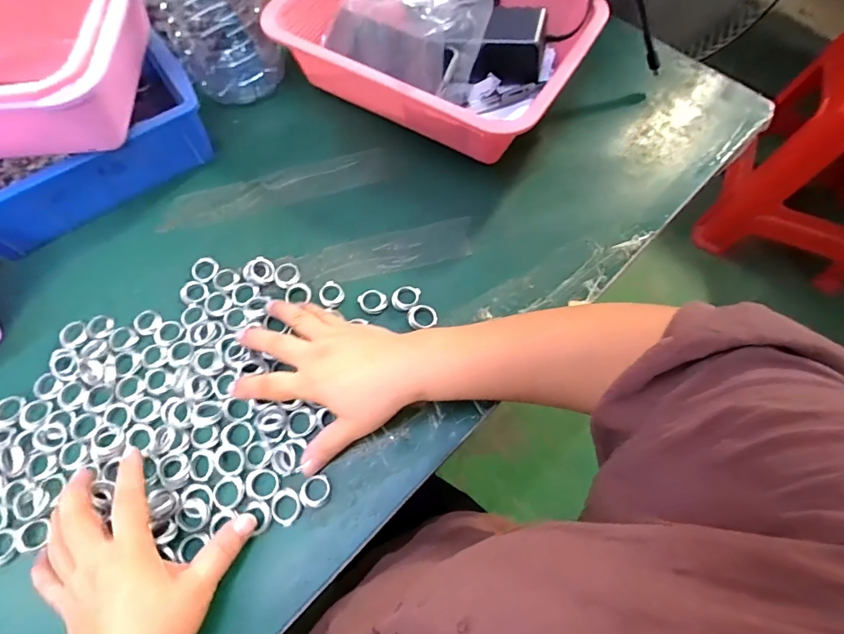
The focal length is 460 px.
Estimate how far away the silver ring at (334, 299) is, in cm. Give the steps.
Edge pixels: (331, 280), (331, 308)
Physical size ≈ 2.6 cm
Size in pixels = 308 − 280 = 28 px
Distance = focal length × physical size ÷ size in pixels = 460 × 2.6 ÷ 28 = 42.7 cm
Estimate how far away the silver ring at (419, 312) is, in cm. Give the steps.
Edge pixels: (406, 316), (437, 316)
Physical size ≈ 2.7 cm
Size in pixels = 437 − 406 = 31 px
Distance = focal length × physical size ÷ size in pixels = 460 × 2.7 ÷ 31 = 40.1 cm
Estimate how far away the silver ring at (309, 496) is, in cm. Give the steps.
Edge pixels: (315, 474), (315, 508)
Physical size ≈ 2.5 cm
Size in pixels = 508 − 474 = 34 px
Distance = focal length × physical size ÷ size in pixels = 460 × 2.5 ÷ 34 = 33.8 cm
